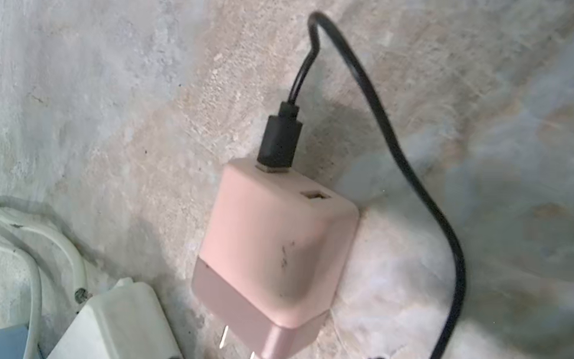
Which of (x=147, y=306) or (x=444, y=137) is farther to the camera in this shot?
(x=147, y=306)

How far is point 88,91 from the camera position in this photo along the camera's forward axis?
21.9 cm

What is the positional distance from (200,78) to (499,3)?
10.9cm

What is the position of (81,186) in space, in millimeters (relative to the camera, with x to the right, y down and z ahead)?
(-120, 3, 225)

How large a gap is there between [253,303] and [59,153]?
0.19 meters

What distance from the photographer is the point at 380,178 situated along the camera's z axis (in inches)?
4.75

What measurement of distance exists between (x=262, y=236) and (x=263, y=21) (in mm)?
75

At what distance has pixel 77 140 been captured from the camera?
0.23 meters

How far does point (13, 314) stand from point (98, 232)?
0.410ft

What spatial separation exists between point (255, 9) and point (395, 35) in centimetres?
5.5

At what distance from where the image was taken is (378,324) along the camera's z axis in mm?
123

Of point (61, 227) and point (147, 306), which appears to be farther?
point (61, 227)

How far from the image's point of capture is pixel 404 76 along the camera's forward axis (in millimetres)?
115

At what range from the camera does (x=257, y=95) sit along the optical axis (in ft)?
0.48

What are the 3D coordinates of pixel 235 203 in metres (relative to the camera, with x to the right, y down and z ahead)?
(-0.016, 0.006, 0.119)

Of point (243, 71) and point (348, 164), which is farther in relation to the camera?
point (243, 71)

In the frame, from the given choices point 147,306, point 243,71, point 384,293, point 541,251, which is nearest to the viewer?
point 541,251

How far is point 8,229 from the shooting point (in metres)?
0.28

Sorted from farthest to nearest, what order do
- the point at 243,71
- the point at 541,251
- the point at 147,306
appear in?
the point at 147,306 > the point at 243,71 > the point at 541,251

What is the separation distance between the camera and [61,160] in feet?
0.79

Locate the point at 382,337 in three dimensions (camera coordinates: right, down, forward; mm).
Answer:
(28, 43, 123)

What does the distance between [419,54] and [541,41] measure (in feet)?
0.09

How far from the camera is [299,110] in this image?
135 millimetres
